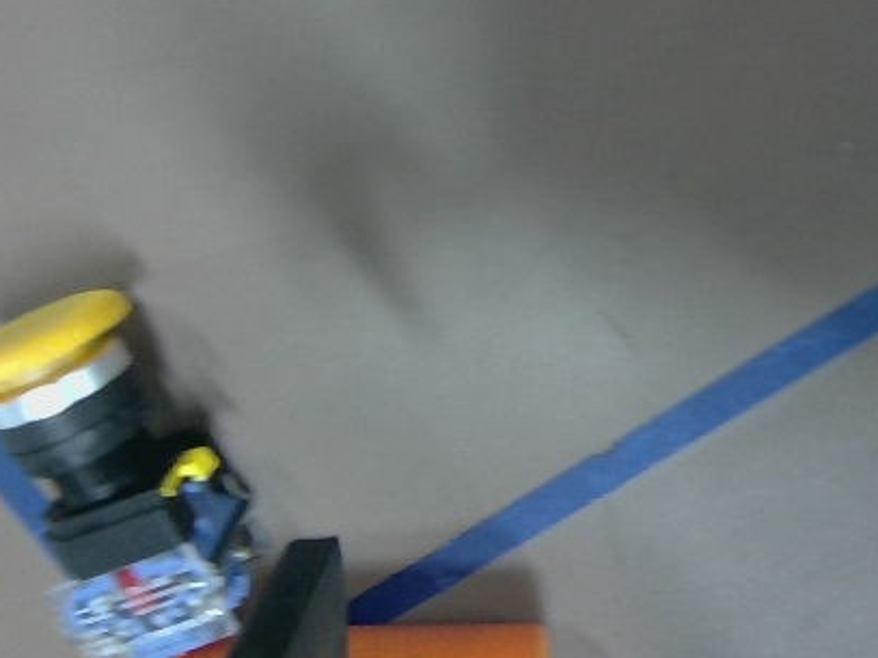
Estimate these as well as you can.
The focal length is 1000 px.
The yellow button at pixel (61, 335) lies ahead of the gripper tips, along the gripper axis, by 4.1 cm.
